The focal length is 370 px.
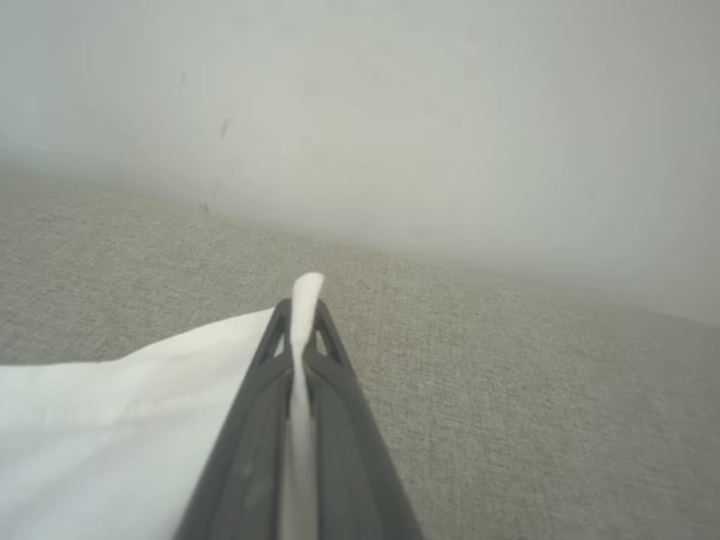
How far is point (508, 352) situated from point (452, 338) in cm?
2.4

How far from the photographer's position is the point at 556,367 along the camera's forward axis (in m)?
0.16

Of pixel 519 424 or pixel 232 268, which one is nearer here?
pixel 519 424

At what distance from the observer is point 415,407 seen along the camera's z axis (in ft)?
0.43

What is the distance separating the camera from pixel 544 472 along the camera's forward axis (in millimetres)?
121

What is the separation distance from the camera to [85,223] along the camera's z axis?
0.603 ft

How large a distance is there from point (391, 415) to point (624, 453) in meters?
0.08

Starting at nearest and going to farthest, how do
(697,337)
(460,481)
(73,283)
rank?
(460,481) < (73,283) < (697,337)

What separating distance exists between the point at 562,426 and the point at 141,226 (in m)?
0.21

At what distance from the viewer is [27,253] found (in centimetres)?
15.8

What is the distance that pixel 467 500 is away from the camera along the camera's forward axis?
10.9 centimetres

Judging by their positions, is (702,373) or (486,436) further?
(702,373)

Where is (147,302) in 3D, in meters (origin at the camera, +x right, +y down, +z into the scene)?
(-0.091, 0.014, 0.148)

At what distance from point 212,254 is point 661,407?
20.6cm

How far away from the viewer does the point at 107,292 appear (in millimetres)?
148

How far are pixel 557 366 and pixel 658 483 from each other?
50mm

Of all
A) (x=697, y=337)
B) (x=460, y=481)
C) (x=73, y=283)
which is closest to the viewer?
(x=460, y=481)

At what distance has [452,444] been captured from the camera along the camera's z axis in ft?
0.41

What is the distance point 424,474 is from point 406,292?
0.09 metres

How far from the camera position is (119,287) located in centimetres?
15.2

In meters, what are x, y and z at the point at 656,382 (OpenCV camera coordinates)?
(0.126, 0.048, 0.165)

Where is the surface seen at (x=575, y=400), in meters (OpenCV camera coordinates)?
(0.083, 0.051, 0.149)
